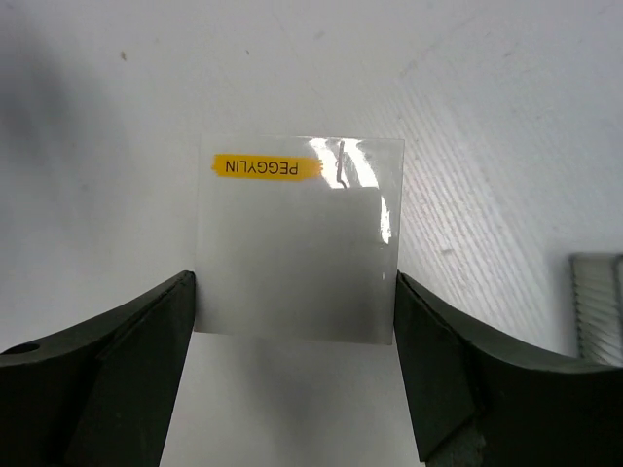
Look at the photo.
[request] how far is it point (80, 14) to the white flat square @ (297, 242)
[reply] about 0.304 metres
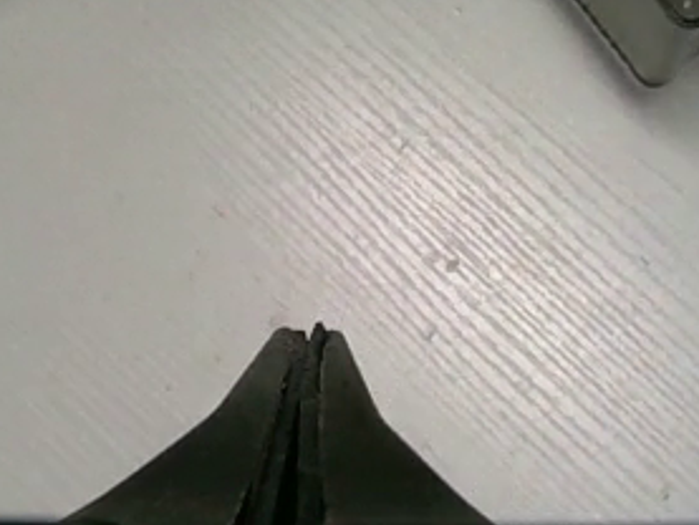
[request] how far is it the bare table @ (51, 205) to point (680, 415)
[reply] about 0.206 metres
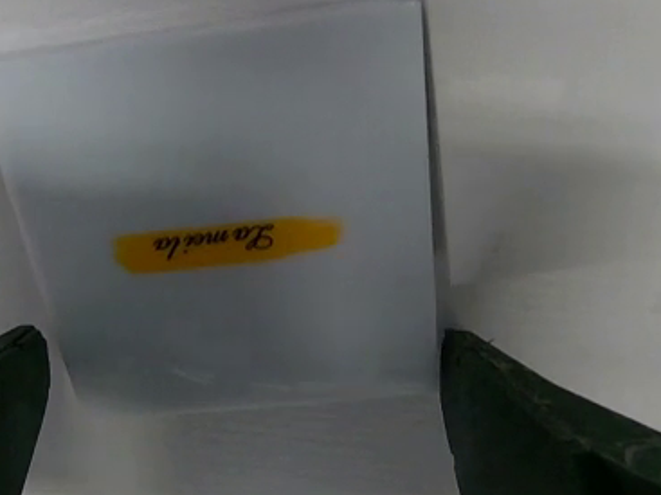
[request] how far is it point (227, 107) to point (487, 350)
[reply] about 0.064 metres
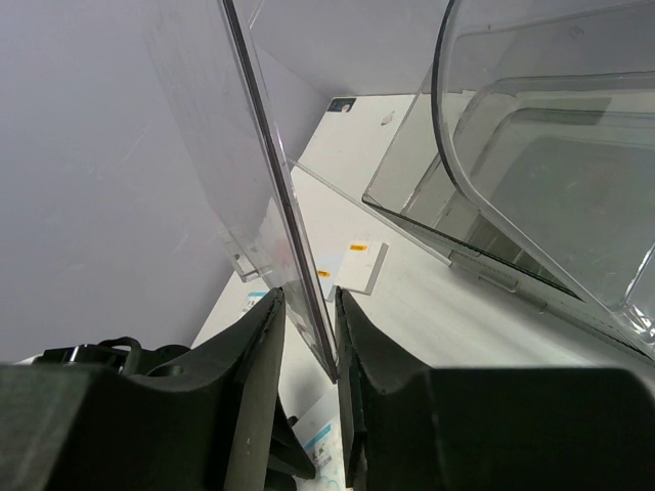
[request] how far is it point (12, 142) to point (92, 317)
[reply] about 0.388 metres
